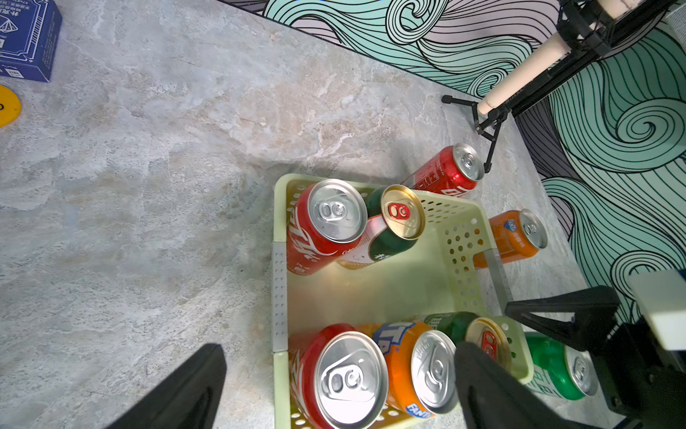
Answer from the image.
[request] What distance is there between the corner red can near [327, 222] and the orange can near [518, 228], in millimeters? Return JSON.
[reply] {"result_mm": 273}
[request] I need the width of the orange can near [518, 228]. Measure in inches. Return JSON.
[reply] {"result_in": 2.7}
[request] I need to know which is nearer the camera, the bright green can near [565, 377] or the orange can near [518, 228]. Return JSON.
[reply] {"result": "bright green can"}
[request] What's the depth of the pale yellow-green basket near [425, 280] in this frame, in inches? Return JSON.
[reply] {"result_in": 14.0}
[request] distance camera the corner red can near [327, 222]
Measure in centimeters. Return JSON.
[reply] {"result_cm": 19.3}
